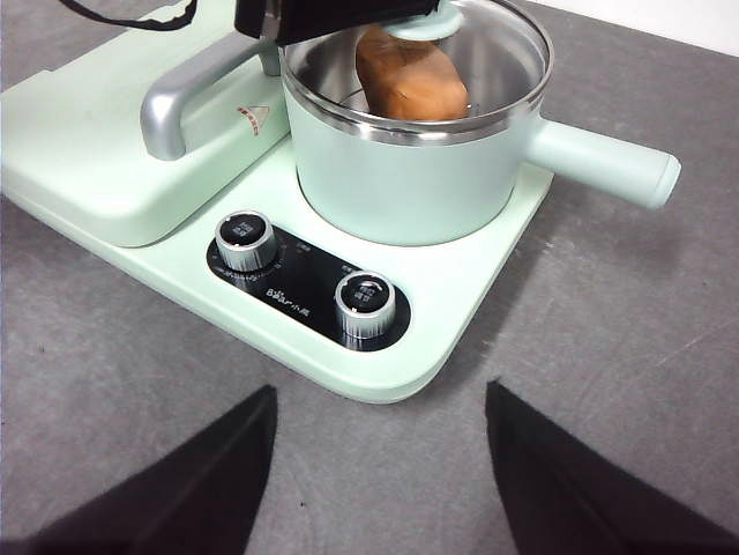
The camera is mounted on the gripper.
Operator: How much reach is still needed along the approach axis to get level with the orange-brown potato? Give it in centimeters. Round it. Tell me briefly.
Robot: Around 22 cm forward.
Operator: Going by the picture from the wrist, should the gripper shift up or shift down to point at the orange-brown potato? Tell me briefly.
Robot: Up in the wrist-cam view.
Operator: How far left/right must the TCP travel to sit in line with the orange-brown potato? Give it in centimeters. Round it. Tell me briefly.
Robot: Around 2 cm right.
